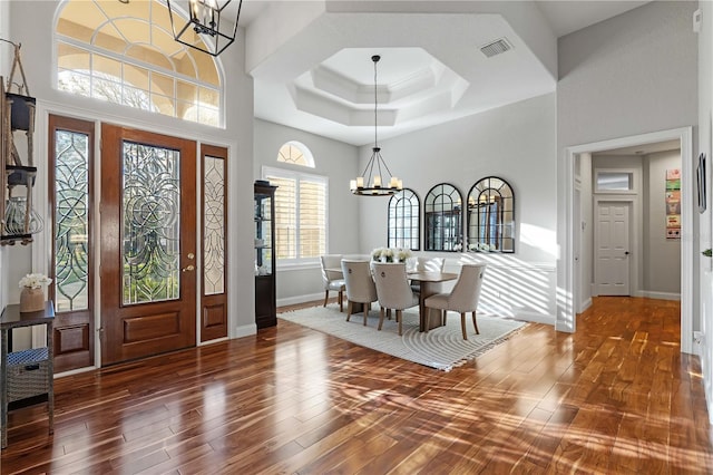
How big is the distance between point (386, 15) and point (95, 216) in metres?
3.38

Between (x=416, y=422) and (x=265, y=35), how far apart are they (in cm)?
432

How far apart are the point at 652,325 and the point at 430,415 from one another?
14.5 ft

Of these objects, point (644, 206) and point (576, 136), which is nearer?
point (576, 136)

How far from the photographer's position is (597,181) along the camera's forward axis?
24.8ft

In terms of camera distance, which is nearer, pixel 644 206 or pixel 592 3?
pixel 592 3

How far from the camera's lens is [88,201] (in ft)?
11.2

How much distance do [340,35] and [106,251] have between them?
126 inches

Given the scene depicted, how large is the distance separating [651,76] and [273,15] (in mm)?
4408

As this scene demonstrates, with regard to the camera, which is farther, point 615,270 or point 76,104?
point 615,270

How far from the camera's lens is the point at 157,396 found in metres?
2.89

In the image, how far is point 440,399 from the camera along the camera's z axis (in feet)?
9.27

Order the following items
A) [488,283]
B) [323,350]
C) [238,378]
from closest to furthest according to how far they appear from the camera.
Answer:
[238,378], [323,350], [488,283]

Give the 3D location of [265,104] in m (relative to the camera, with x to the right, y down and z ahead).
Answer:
(-1.42, -2.08, 5.64)

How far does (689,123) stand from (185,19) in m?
5.69

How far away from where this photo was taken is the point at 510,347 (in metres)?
4.14

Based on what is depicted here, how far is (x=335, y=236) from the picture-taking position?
7.55 m

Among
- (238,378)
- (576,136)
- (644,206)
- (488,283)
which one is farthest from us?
(644,206)

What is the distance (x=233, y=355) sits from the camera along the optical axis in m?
3.86

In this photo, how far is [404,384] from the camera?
123 inches

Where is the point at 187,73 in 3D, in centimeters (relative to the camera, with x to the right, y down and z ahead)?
(-194, -189, 415)

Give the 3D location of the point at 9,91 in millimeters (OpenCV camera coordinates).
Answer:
(-2374, -995, 2467)

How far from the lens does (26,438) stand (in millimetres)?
2283
